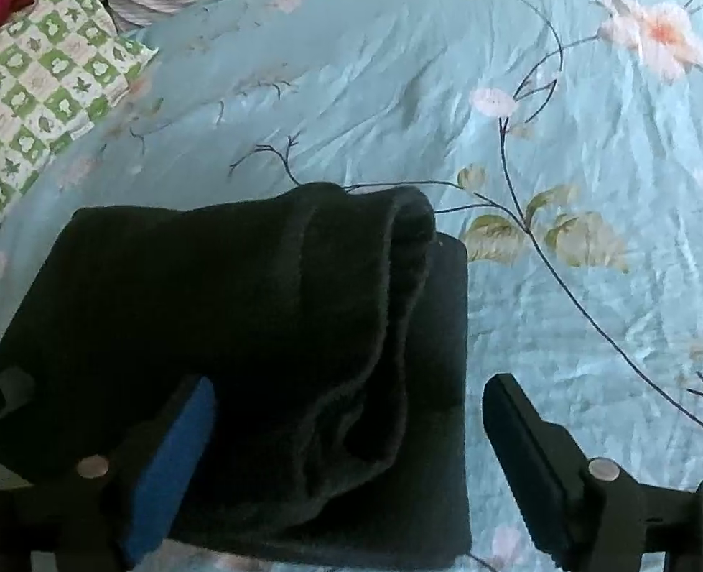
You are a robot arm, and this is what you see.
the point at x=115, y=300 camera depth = 7 in
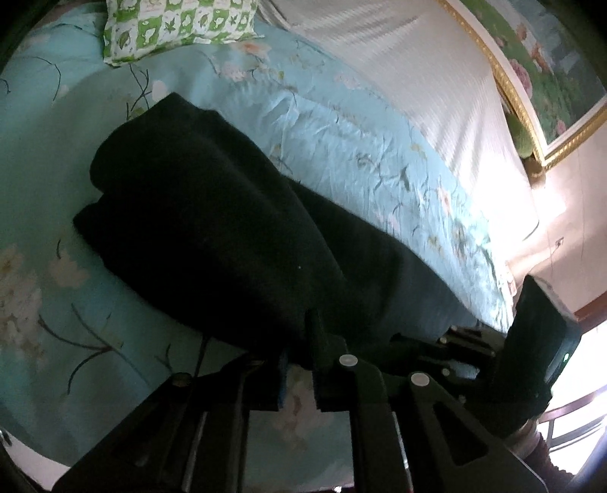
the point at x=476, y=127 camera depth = 18 in
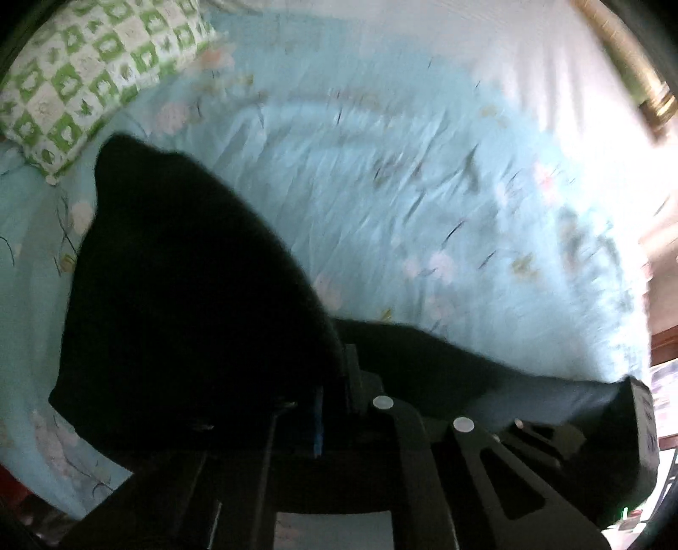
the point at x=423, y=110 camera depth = 11 in
